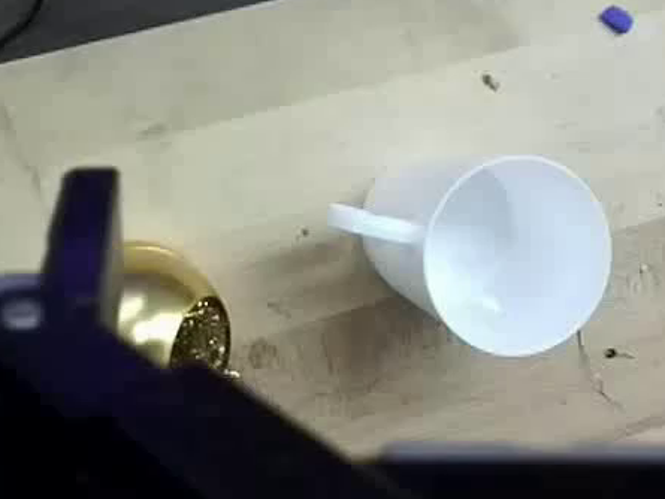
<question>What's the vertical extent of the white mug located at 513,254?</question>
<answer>About 8.2 cm</answer>
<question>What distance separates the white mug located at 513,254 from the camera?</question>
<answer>About 40.3 cm</answer>
